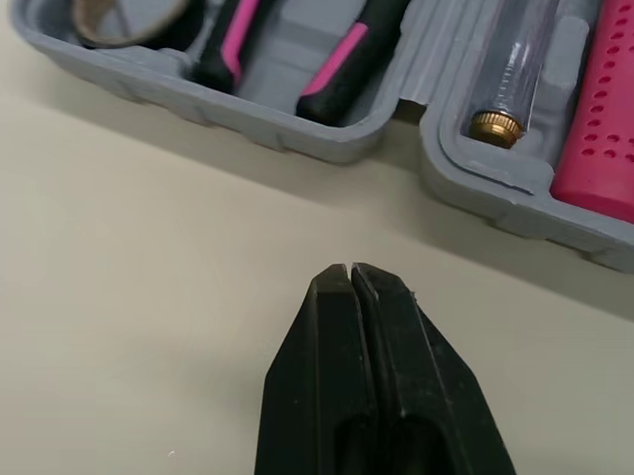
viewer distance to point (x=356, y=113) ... 12.6 cm
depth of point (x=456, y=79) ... 11.5 cm
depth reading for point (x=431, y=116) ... 11.2 cm
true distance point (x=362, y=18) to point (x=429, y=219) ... 6.0 cm
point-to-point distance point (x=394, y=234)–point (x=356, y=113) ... 3.6 cm
